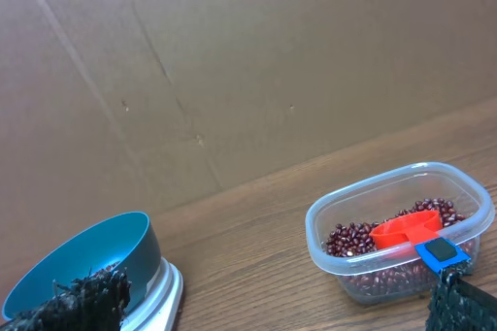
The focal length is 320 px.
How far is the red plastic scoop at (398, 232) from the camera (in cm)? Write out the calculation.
Physical size ≈ 6.2 cm
Edges: (374, 240), (440, 220)
Size in the image = √((440 - 374)² + (240 - 220)²) = 69 px
Depth = focal length × physical size / size in the image = 320 × 6.2 / 69 = 28.8 cm
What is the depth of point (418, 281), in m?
0.264
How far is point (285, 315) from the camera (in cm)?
31.7
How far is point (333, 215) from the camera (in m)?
0.344
